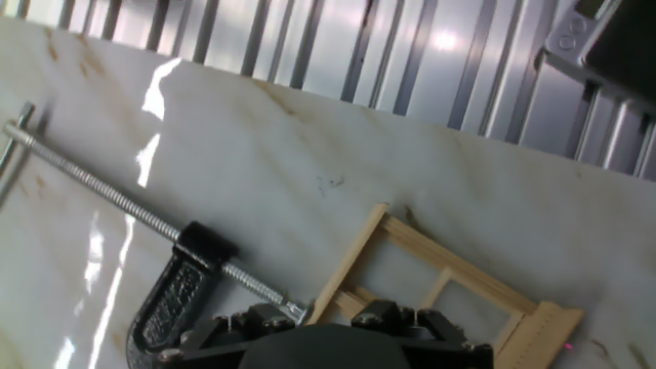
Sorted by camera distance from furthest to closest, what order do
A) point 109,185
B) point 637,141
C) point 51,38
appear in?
1. point 51,38
2. point 109,185
3. point 637,141

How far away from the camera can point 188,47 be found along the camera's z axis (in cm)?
36.0

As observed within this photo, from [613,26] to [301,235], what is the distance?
25.3cm

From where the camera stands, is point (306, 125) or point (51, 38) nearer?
point (306, 125)

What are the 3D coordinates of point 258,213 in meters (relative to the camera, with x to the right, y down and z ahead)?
(-0.055, 0.025, 0.350)

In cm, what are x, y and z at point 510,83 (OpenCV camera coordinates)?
(12.5, -6.7, 32.4)

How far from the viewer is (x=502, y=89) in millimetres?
325

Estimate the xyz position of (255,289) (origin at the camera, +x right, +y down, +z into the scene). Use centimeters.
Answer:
(-5.4, 7.8, 33.0)

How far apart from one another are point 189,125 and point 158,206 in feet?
0.223

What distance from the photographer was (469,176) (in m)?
0.327

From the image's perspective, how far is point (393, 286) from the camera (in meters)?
0.332

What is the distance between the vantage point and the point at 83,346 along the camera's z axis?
1.223 ft

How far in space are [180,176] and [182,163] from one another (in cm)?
1.0

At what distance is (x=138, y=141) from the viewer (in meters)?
0.365

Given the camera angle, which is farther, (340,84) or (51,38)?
(51,38)

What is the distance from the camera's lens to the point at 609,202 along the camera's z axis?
0.312 meters

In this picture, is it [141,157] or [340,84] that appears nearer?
[340,84]

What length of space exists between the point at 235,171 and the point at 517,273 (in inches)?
8.51

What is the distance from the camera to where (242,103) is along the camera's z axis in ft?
1.155

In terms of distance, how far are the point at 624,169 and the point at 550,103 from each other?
0.066 meters

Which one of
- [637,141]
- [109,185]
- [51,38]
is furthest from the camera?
[51,38]

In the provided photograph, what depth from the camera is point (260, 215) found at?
0.350 m

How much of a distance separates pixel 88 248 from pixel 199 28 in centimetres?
19.6
